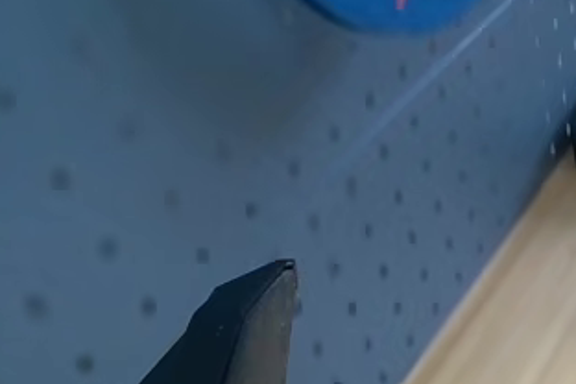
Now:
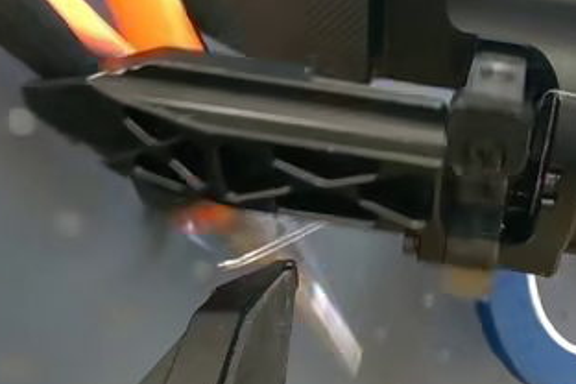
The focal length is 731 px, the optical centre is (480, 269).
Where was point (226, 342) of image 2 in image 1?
on the gripper
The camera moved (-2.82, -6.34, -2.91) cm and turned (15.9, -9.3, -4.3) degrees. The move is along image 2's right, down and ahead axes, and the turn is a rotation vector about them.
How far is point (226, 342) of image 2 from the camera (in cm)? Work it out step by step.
Same point in image 1: it moves with the camera, so can't triangulate
Depth by eye ≈ 9.6 cm
